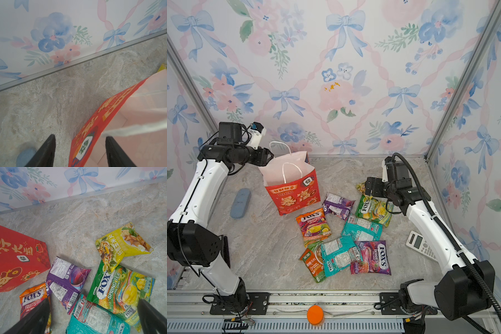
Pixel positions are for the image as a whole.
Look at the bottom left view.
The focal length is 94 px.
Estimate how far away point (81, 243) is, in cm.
36.9
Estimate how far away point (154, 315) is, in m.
0.07
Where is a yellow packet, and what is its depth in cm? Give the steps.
Position in the image: (122, 245)
Opposite edges: (101, 257), (141, 237)
Span in pixels = sqrt((141 - 101)^2 + (257 - 237)^2) = 45 px
Physical span: about 13.3 cm
Distance from the camera = focal length * physical span / span in pixels = 94 * 13.3 / 45 = 27.8 cm
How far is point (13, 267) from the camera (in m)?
0.25
